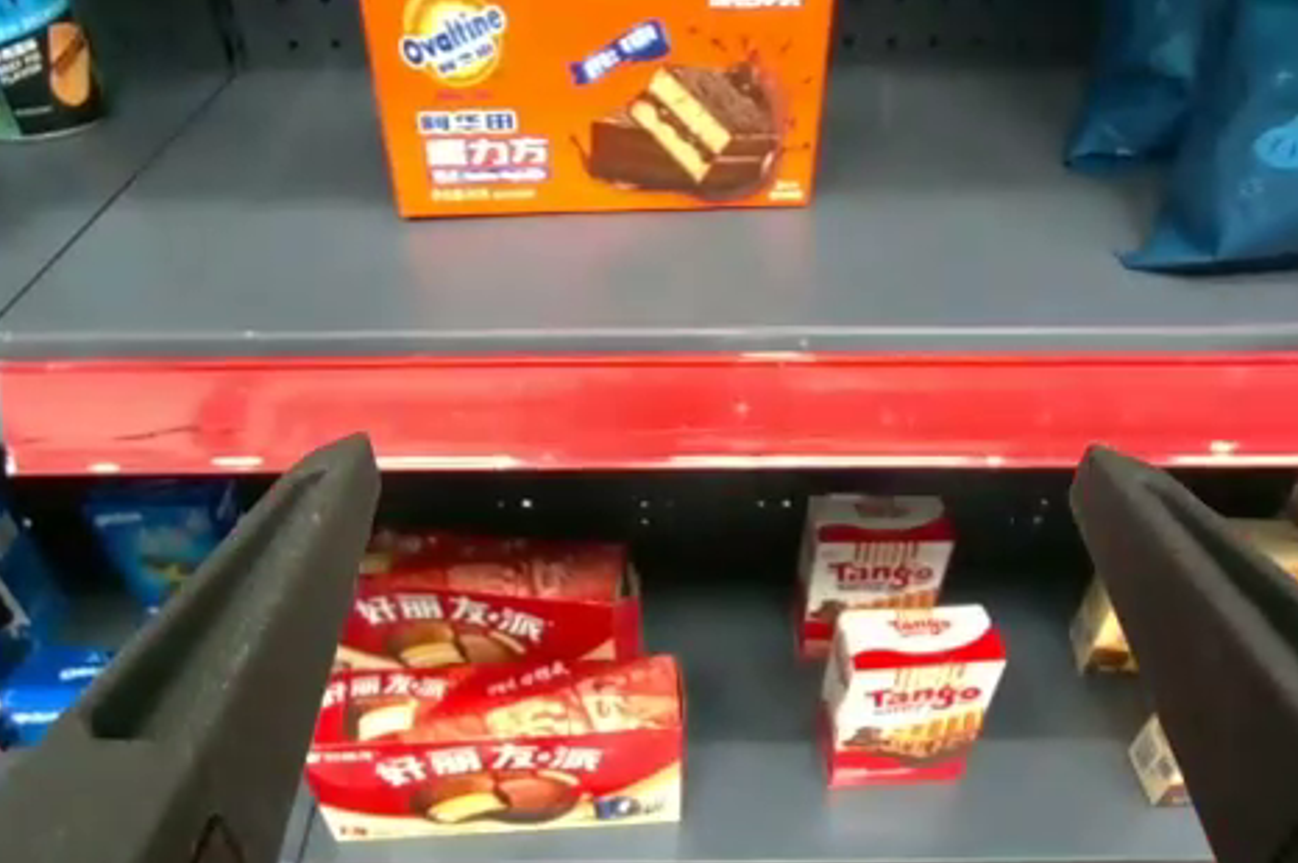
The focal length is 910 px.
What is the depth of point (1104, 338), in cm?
31.7
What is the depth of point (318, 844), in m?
0.598
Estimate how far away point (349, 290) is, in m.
0.330
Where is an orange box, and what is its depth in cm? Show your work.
Pixel: (597, 101)
Edge pixels: (380, 105), (823, 105)
Apparent span = 823 − 380 = 443 px
Actual span ≈ 17.1 cm
Depth = focal length × actual span ÷ apparent span = 910 × 17.1 ÷ 443 = 35.1 cm
